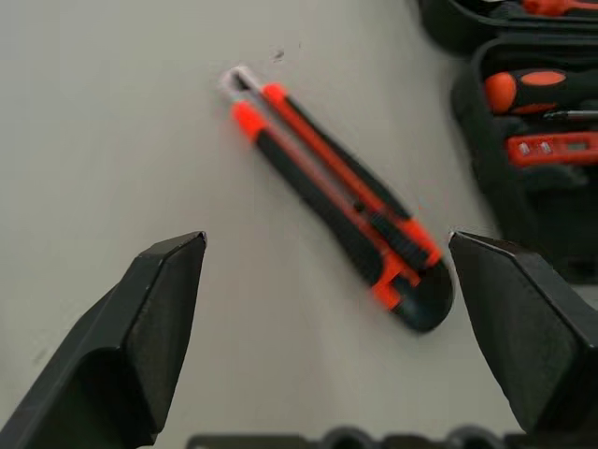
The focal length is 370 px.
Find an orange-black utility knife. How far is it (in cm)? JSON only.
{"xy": [393, 253], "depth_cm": 16.9}
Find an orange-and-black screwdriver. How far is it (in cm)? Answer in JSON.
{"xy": [530, 91], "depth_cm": 20.3}
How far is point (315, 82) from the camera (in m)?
0.199
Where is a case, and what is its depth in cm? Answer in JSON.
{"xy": [545, 205], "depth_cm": 19.1}
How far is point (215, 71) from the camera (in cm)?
19.0
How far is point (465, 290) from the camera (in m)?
0.093
